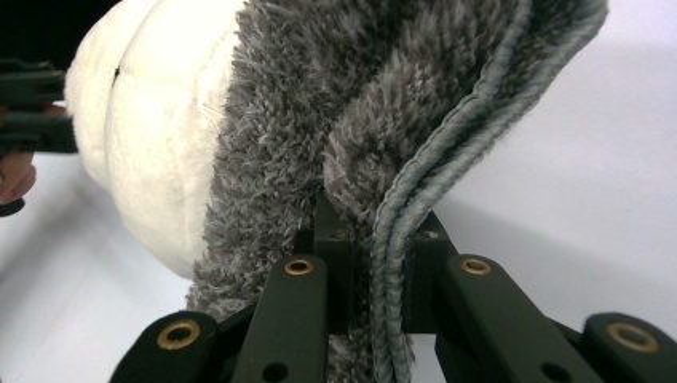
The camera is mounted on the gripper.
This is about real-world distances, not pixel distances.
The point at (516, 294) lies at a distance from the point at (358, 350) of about 4.3 cm.
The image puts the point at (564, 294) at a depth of 15.0 cm.
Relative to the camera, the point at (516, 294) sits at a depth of 6.2 cm.
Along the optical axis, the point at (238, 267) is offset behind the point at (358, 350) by 2.2 cm.
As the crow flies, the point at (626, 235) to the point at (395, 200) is 13.1 cm.
